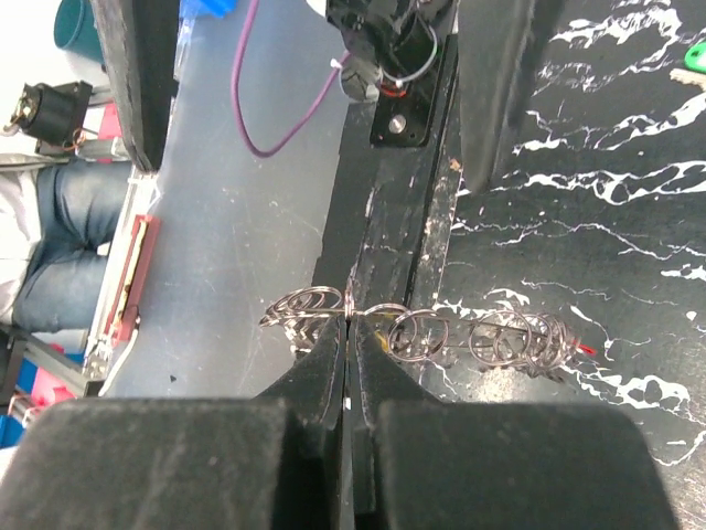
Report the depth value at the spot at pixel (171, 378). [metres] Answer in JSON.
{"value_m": 0.619}

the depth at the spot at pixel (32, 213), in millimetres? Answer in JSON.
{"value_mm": 884}

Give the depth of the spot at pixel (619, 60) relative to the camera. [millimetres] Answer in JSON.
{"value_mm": 365}

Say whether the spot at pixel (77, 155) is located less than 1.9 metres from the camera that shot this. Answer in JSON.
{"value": true}

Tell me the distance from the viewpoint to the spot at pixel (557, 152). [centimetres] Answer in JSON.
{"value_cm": 38.0}

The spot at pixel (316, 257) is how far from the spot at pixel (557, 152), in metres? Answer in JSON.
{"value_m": 0.274}

